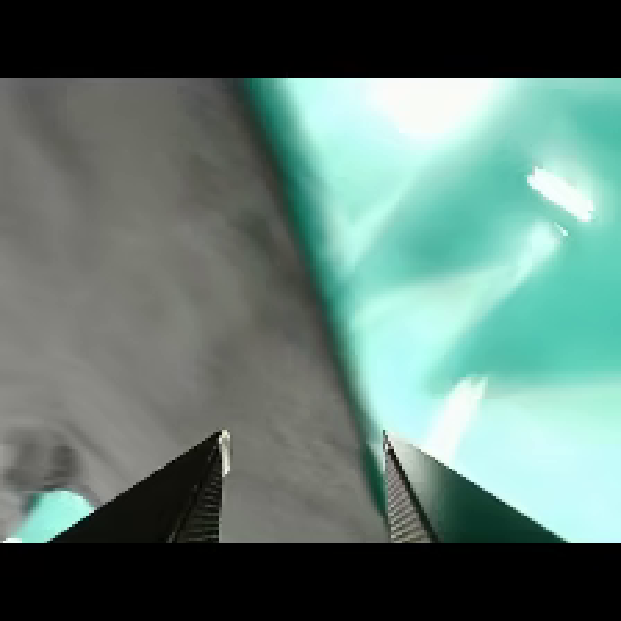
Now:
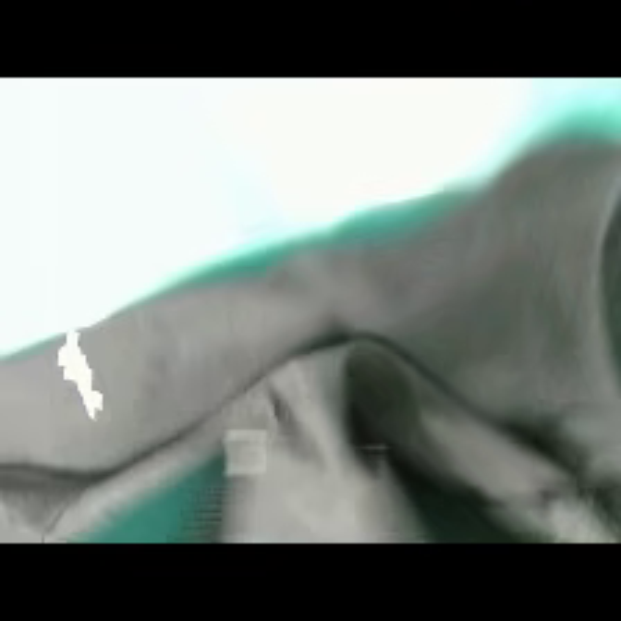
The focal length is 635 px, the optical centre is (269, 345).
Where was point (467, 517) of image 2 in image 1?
on the gripper
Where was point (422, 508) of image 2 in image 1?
on the gripper
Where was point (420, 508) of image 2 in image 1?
on the gripper
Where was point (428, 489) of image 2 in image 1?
on the gripper
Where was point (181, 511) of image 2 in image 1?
on the gripper
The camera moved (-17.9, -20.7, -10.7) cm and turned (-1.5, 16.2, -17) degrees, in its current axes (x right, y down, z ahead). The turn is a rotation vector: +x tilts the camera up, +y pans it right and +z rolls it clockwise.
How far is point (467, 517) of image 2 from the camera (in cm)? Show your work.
Same point in image 1: it moves with the camera, so can't triangulate
Depth by eye ≈ 11.5 cm
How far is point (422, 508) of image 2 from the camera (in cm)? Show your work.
Same point in image 1: it moves with the camera, so can't triangulate
Depth by eye ≈ 11.8 cm
